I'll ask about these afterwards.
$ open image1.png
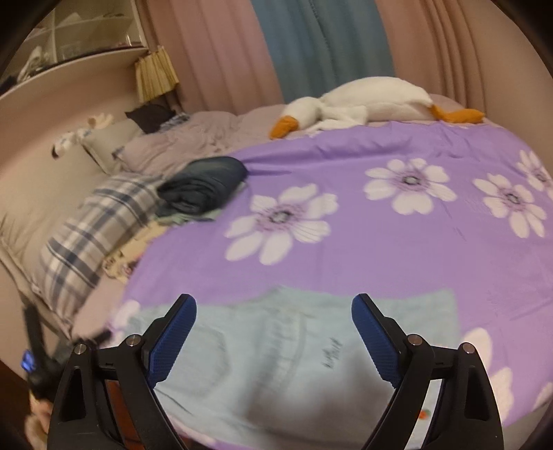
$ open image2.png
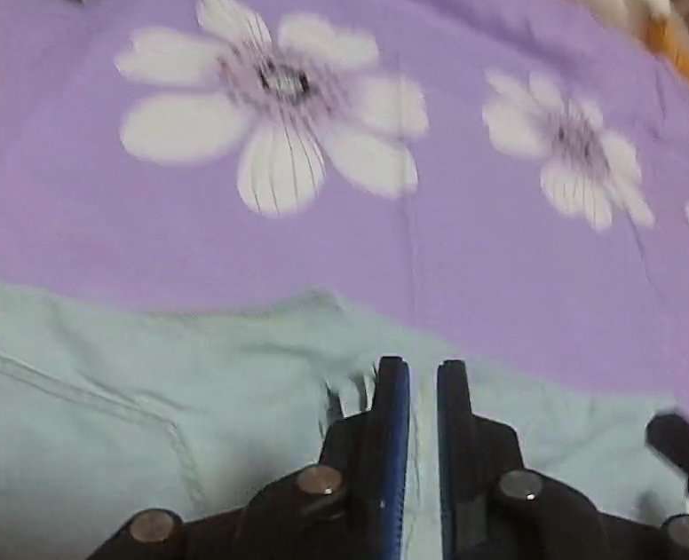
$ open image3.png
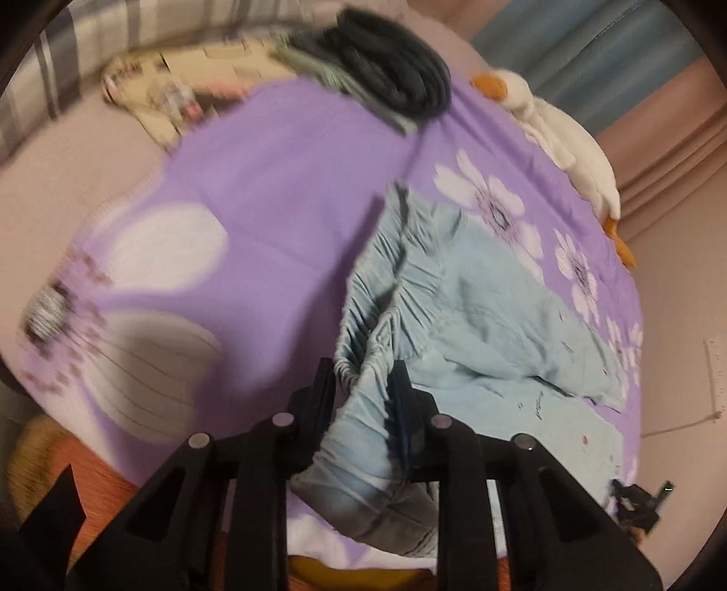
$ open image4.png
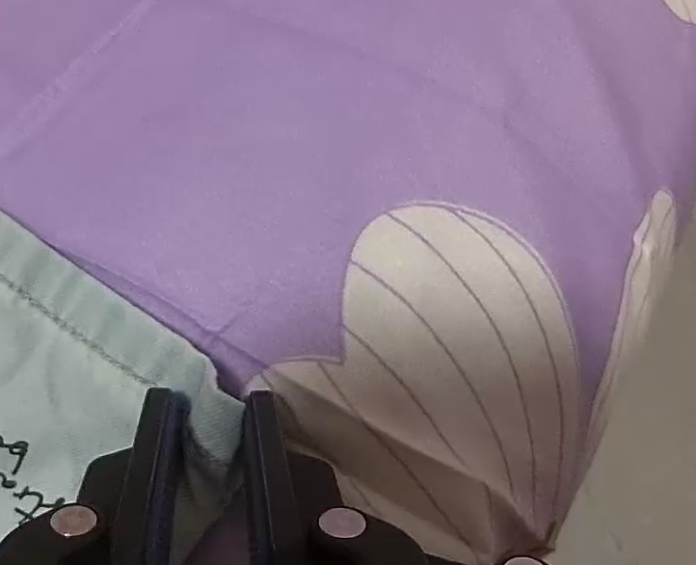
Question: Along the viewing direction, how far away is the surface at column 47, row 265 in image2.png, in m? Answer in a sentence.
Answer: In camera coordinates, the surface at column 47, row 265 in image2.png has a depth of 0.221 meters.

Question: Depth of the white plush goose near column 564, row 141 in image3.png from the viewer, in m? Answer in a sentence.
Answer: Seen from the camera, the white plush goose near column 564, row 141 in image3.png lies at a depth of 0.559 meters.

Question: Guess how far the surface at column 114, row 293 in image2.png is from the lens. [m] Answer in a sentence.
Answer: As far as I can tell, the surface at column 114, row 293 in image2.png is 0.230 meters from the camera.

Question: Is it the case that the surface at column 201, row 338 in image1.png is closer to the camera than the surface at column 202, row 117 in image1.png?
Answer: Yes

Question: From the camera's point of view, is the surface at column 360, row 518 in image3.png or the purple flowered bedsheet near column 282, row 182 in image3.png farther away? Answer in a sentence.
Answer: Of the two, the purple flowered bedsheet near column 282, row 182 in image3.png and the surface at column 360, row 518 in image3.png, the farther is the purple flowered bedsheet near column 282, row 182 in image3.png.

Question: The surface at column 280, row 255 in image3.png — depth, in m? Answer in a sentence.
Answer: Measured from the camera, the surface at column 280, row 255 in image3.png is 0.173 meters away.

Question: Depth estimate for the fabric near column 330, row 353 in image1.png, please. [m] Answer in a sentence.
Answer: The camera depth at the fabric near column 330, row 353 in image1.png is 0.207 meters.

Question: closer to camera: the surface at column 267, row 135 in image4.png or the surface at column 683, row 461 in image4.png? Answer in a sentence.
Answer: Of the surface at column 267, row 135 in image4.png and the surface at column 683, row 461 in image4.png, the one in front from the camera's view is the surface at column 267, row 135 in image4.png.

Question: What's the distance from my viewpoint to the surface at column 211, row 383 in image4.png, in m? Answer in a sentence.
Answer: The camera depth at the surface at column 211, row 383 in image4.png is 0.113 meters.

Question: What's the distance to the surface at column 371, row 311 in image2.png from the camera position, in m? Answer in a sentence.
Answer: Along the camera's viewing axis, the surface at column 371, row 311 in image2.png is 0.267 meters out.

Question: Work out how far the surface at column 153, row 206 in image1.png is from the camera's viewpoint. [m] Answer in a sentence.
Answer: The depth of the surface at column 153, row 206 in image1.png is 0.669 meters.

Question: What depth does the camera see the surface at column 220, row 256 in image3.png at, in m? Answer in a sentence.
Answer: The surface at column 220, row 256 in image3.png sits 0.152 meters from the camera.

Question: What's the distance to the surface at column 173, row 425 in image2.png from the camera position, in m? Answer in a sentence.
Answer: Seen from the camera, the surface at column 173, row 425 in image2.png lies at a depth of 0.190 meters.

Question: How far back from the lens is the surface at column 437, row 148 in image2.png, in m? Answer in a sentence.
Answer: The surface at column 437, row 148 in image2.png has a depth from the camera of 0.405 meters.

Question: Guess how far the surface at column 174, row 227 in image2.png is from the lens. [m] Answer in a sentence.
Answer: Looking through the camera, the surface at column 174, row 227 in image2.png is about 0.264 meters away.

